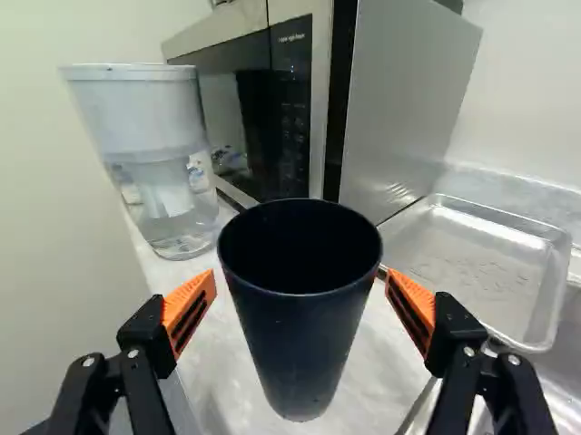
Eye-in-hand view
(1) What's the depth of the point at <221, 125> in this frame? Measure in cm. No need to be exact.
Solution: The point at <221, 125> sits 38 cm from the camera.
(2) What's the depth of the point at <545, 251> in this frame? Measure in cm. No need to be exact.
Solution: The point at <545, 251> sits 33 cm from the camera.
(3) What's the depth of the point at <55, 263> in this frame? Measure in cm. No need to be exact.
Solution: The point at <55, 263> sits 56 cm from the camera.
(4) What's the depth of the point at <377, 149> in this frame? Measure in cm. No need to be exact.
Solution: The point at <377, 149> sits 27 cm from the camera.
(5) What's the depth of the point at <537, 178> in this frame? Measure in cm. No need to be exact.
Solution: The point at <537, 178> sits 38 cm from the camera.
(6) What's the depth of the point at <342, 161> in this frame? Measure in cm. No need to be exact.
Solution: The point at <342, 161> sits 24 cm from the camera.
